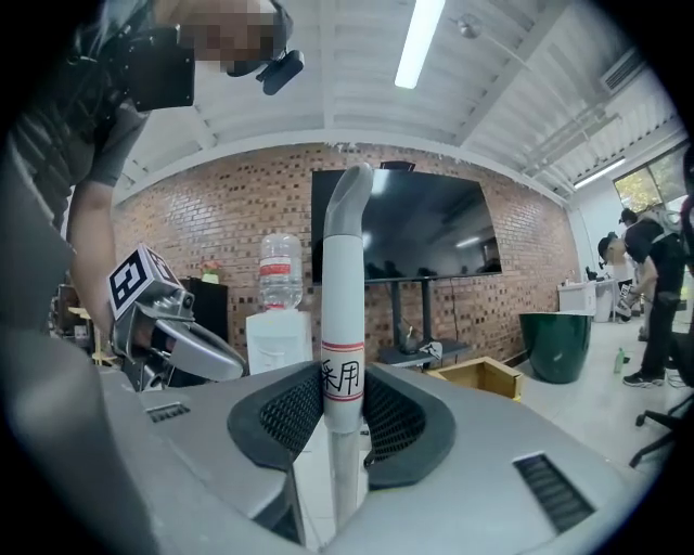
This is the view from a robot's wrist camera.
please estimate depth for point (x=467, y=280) Approximately 1.4 m
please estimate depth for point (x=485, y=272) Approximately 0.9 m
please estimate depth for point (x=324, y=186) Approximately 0.9 m
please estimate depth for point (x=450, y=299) Approximately 1.3 m
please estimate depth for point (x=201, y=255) Approximately 1.2 m
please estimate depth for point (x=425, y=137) Approximately 1.8 m
